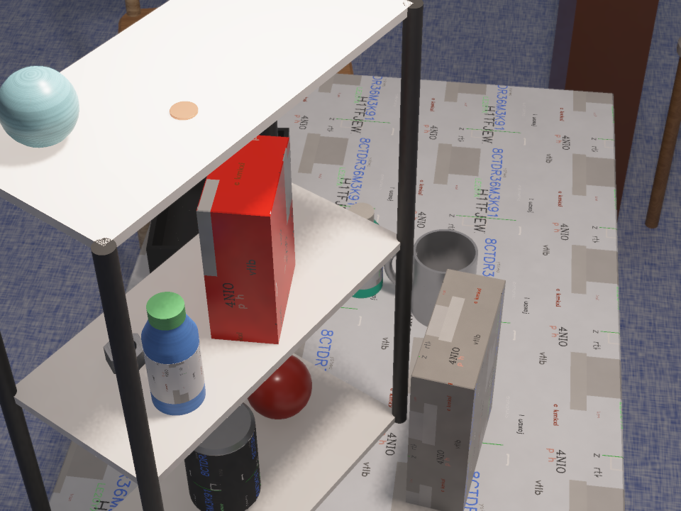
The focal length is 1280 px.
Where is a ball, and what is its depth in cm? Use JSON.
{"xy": [38, 106], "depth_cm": 86.7}
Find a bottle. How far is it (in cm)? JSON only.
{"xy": [172, 355], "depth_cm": 101.3}
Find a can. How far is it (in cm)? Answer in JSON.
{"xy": [226, 465], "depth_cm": 123.9}
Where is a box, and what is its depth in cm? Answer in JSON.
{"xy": [248, 241], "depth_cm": 103.7}
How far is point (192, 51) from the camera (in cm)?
99.1
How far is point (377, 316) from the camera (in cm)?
151.4
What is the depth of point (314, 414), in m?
1.40
